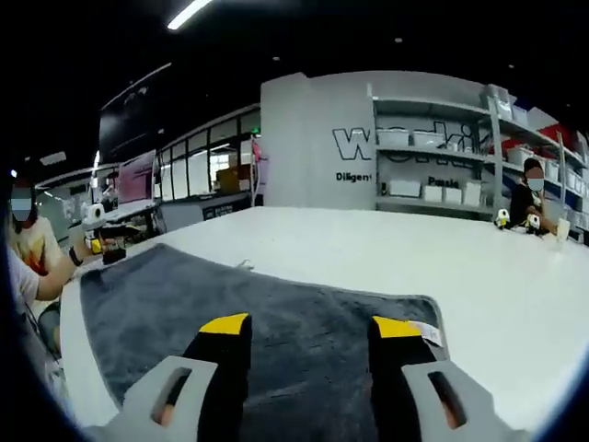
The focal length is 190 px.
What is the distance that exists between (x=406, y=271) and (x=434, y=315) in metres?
0.150

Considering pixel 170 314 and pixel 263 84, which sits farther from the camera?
pixel 263 84

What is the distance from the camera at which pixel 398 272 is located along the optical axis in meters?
0.341

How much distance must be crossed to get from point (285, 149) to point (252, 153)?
477 millimetres

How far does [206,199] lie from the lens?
2.203 metres

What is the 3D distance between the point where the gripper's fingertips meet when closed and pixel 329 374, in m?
0.077

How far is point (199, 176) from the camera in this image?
4249 mm

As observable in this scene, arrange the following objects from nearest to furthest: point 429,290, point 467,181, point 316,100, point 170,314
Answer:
1. point 170,314
2. point 429,290
3. point 467,181
4. point 316,100

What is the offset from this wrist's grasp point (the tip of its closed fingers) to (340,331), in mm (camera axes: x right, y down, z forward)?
(26, 58, 69)

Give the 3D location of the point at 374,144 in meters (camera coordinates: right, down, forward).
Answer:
(0.687, -0.875, 1.765)

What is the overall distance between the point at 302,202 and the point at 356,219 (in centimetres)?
203.2

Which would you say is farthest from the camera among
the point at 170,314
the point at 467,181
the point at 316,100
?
the point at 316,100

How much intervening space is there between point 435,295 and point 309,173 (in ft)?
8.619

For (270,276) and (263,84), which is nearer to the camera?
(270,276)

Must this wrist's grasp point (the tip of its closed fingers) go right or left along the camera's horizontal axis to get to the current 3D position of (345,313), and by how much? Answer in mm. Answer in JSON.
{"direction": "right", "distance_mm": 37}

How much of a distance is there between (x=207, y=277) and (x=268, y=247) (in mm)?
203

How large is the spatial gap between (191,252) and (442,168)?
2.736 meters

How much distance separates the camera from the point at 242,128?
3.487 m

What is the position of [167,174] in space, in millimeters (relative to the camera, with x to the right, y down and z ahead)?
(-3998, -1602, 4407)

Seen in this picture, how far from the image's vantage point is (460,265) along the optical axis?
0.331 m

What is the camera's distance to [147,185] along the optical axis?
0.640 meters

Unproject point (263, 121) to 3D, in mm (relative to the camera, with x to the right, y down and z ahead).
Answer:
(-646, -1639, 2554)

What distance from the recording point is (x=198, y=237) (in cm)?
60.9

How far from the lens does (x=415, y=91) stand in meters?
1.850

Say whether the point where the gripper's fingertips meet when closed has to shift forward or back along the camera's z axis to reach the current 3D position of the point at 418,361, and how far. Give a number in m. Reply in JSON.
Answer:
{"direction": "back", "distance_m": 0.068}

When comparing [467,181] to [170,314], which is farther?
[467,181]

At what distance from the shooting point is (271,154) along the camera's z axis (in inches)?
104.87
